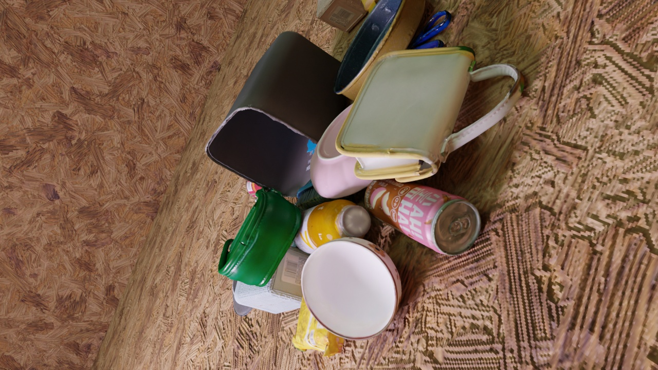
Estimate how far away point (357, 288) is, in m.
0.50
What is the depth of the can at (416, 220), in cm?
50.5
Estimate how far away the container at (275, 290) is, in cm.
72.8
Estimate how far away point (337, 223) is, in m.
0.59
